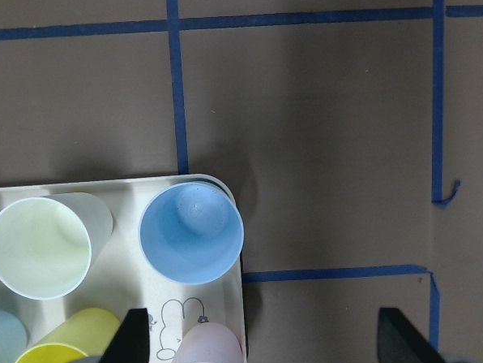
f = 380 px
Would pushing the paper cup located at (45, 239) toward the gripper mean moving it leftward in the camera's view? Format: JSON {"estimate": "no"}
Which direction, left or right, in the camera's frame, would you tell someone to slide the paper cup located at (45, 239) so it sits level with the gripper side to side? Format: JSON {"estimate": "right"}
